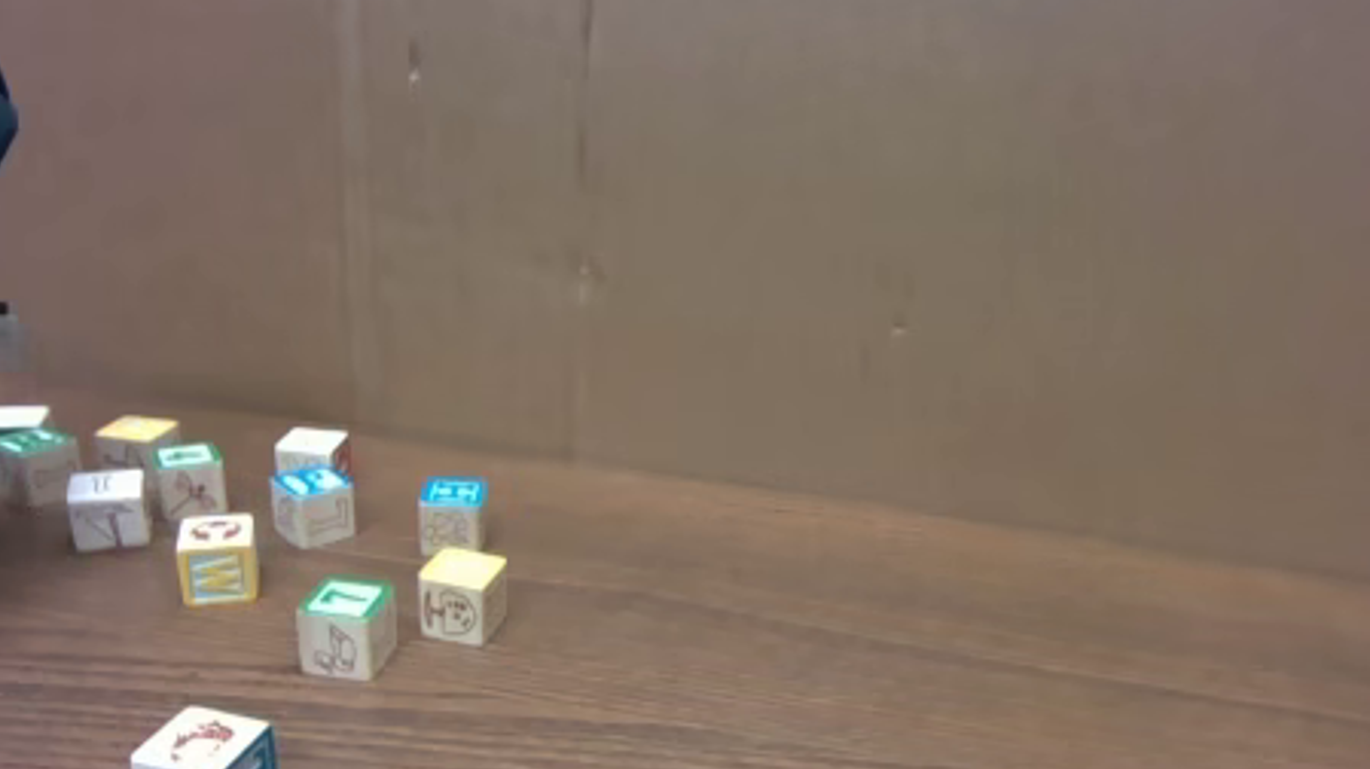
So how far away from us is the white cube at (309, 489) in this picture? about 497 millimeters
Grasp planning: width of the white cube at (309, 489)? about 38 millimeters
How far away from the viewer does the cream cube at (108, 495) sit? about 468 millimeters
